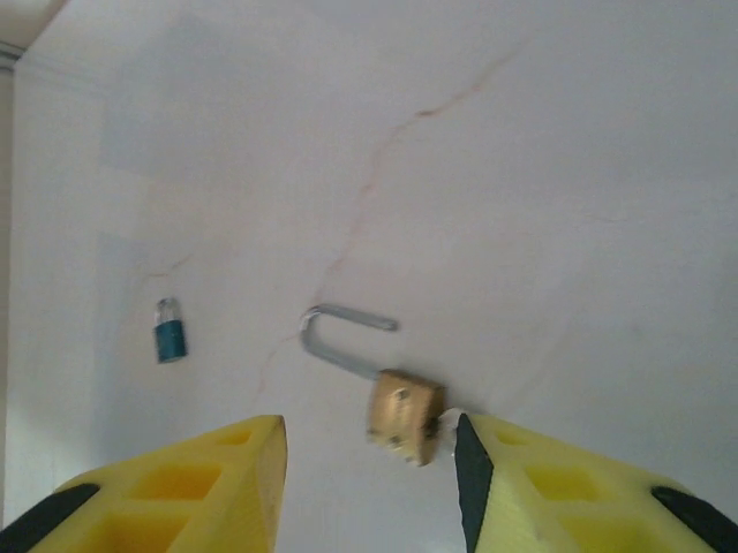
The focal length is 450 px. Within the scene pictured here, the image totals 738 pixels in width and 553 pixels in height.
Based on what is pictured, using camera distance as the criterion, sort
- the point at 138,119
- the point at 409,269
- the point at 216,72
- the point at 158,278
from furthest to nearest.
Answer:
the point at 138,119
the point at 158,278
the point at 216,72
the point at 409,269

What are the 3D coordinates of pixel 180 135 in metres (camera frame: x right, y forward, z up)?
(-0.128, 0.311, 0.097)

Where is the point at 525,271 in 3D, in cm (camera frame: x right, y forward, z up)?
(5.4, 15.3, 0.2)

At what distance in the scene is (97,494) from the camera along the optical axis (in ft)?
0.202

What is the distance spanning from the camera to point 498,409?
15.8cm

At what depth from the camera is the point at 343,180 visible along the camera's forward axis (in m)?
0.209

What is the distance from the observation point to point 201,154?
0.957ft

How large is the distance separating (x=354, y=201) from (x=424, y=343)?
71mm

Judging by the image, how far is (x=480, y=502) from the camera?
3.00 inches

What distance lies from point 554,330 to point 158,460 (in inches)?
4.76

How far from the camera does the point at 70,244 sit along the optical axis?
1.479 feet

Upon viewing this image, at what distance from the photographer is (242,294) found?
0.845 feet

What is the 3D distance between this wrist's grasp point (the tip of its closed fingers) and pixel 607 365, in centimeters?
8.3

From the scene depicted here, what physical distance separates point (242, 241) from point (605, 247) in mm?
189

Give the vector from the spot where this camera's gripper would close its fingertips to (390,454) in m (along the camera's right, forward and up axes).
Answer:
(0.009, 0.094, -0.040)

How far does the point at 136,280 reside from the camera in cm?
34.8

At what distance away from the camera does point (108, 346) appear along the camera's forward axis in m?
0.382

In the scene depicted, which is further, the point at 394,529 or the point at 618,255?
the point at 394,529

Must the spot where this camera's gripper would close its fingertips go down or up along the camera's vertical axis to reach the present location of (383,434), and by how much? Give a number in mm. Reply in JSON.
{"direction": "down", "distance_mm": 28}

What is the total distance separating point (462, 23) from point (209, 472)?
17.3 centimetres

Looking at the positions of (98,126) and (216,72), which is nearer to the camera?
(216,72)

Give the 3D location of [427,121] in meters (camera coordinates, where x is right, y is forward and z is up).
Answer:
(0.024, 0.180, 0.062)

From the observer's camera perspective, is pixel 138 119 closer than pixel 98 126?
Yes

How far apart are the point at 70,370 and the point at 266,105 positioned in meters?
0.358

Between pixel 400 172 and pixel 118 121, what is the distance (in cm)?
31.0

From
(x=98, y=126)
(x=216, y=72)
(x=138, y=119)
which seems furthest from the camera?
(x=98, y=126)

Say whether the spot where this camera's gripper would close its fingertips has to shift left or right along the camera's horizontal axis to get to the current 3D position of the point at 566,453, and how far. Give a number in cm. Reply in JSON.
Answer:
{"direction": "right", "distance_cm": 3.1}
